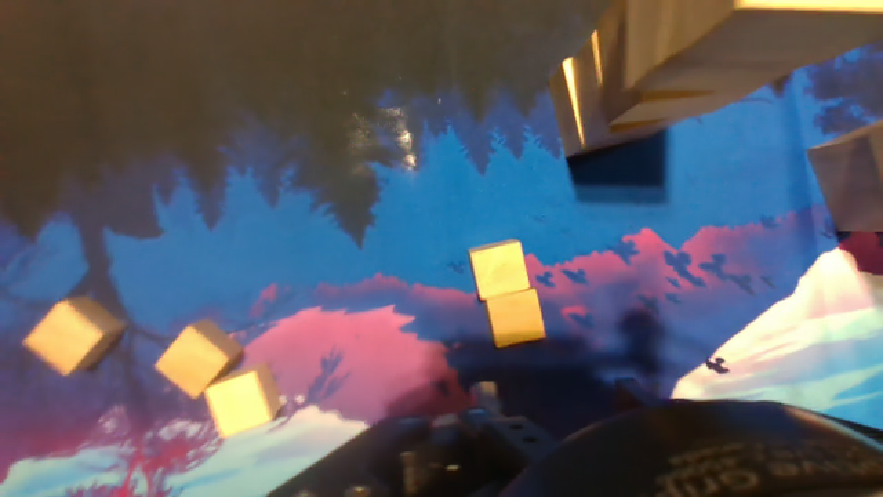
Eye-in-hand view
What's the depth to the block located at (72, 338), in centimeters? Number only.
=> 35.1
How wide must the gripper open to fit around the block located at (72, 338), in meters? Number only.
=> 0.040
